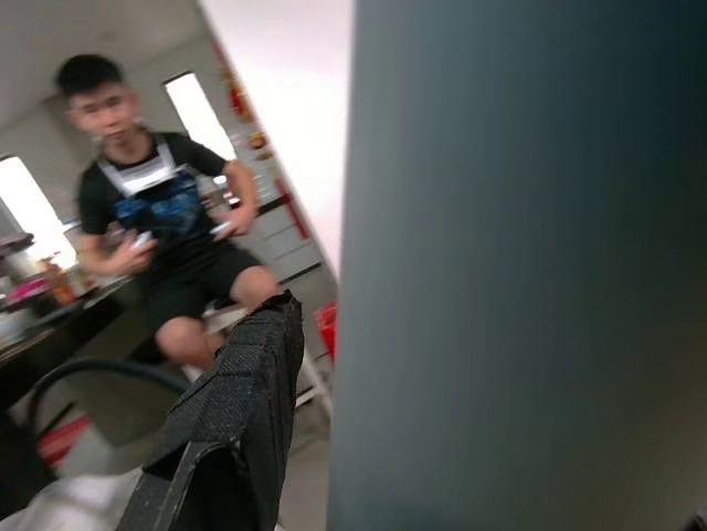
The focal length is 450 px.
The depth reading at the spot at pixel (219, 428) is 2.5 inches.
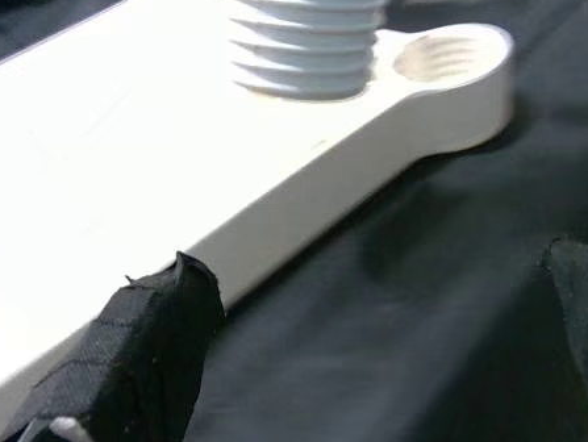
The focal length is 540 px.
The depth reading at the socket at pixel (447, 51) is 10.4 inches.
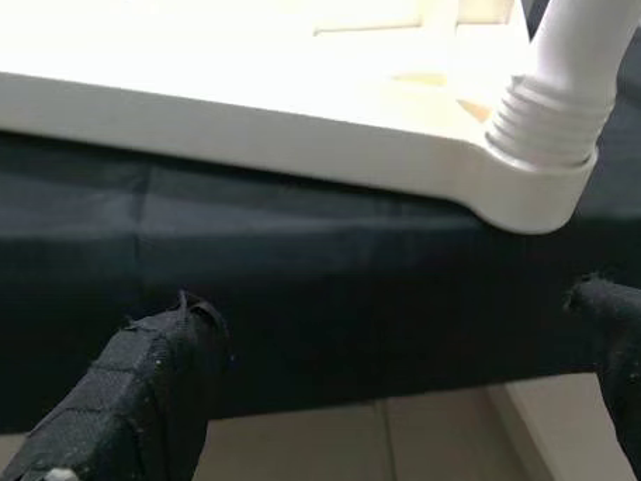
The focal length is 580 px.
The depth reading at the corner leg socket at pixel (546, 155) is 9.5 inches.
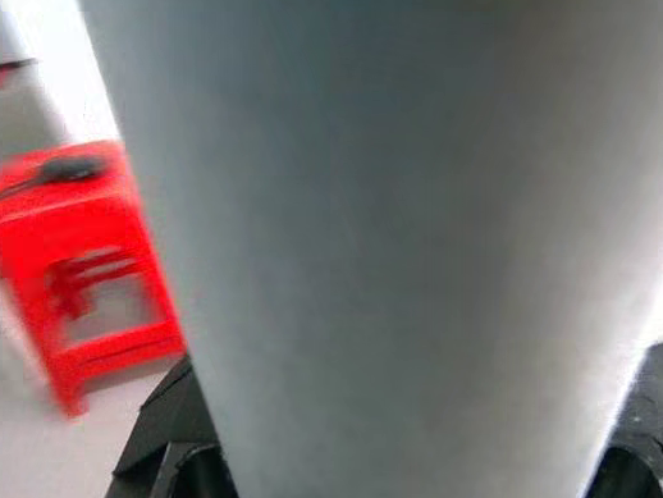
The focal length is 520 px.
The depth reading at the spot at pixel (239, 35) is 1.4 inches.
